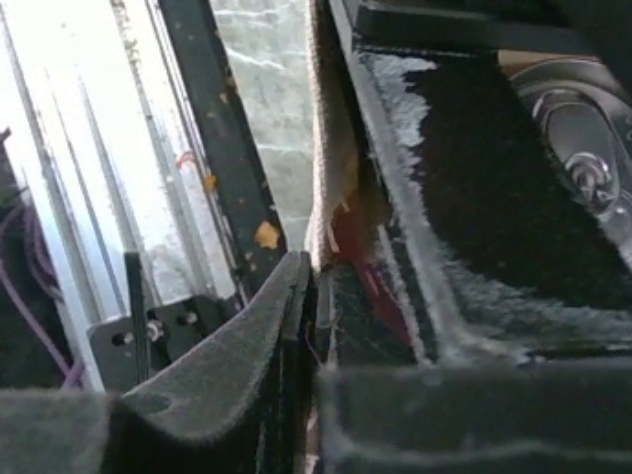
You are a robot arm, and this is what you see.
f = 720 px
Camera-wise, point <533, 72> or point <475, 209>, which is closer? point <475, 209>
Length of the straight line joining point <598, 88> and point <621, 116> in meters? Number only. 0.008
Given point <248, 388> and point <121, 238>, return the one closer to the camera. point <248, 388>
Guess how far point <107, 185> is from the lens. Report lengths in meters. Number only. 0.385
Estimate the distance between the camera and point <621, 116>. Report lengths in meters. Number only. 0.147
Let me know the depth of point <598, 88>. Report lengths in meters. Number only. 0.146
